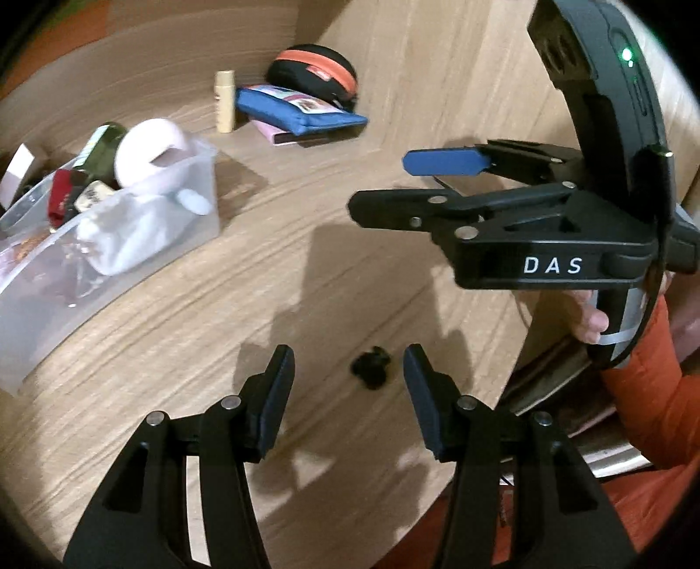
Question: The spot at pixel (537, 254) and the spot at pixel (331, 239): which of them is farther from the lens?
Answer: the spot at pixel (331, 239)

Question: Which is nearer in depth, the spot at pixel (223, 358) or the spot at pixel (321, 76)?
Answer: the spot at pixel (223, 358)

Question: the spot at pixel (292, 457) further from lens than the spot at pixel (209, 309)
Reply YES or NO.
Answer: NO

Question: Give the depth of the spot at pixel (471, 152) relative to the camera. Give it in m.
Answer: 0.143 m

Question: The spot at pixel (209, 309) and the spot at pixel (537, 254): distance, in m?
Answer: 0.171 m

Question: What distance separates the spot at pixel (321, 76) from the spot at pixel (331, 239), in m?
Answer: 0.237 m

